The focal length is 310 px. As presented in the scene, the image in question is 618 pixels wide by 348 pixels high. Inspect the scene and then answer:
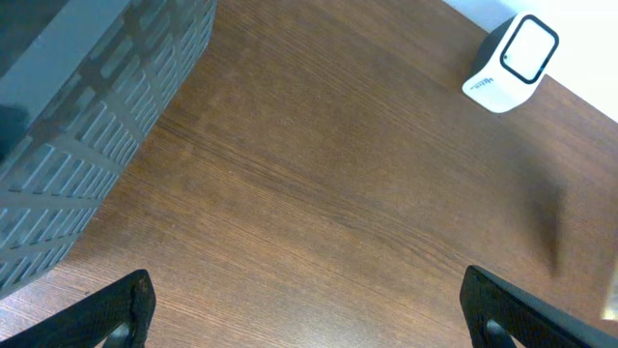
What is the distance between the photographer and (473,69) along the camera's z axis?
1.671 ft

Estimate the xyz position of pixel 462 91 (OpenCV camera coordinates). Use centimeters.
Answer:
(25.2, -13.8, 51.7)

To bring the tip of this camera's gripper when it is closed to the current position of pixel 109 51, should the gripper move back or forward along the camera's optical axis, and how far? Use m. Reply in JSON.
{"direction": "forward", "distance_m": 0.065}

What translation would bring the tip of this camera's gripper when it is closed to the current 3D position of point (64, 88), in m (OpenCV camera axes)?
(-0.087, -0.065, 0.016)

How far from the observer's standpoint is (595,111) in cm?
60.2

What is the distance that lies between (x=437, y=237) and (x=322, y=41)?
13.19 inches

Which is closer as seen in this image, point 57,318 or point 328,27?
point 57,318

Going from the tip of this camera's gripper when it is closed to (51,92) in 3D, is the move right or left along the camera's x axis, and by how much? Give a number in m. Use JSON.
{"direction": "left", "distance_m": 0.090}

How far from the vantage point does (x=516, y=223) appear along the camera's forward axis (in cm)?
50.7

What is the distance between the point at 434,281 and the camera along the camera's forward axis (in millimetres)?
450

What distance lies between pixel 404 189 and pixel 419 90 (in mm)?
163

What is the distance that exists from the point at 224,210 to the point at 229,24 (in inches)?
9.80

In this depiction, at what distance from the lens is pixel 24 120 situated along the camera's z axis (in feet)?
0.347

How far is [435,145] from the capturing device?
19.13 inches

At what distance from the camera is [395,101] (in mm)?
478

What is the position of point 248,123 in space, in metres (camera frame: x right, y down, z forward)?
(-0.080, -0.067, 0.409)

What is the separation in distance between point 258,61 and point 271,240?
0.239 m

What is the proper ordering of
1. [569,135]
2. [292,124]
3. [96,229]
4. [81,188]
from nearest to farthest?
1. [81,188]
2. [96,229]
3. [292,124]
4. [569,135]

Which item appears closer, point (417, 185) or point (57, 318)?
point (57, 318)

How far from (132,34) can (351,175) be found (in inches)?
12.48

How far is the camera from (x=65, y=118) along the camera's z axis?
157mm

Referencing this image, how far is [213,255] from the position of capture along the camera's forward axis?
0.373 m

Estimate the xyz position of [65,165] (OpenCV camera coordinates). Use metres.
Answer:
(-0.147, -0.005, 0.186)

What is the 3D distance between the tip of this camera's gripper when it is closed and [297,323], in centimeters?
33.0

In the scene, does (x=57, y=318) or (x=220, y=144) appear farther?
(x=220, y=144)

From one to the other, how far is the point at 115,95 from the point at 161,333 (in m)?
0.274

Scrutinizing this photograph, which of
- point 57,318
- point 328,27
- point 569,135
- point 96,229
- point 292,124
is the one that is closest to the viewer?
point 57,318
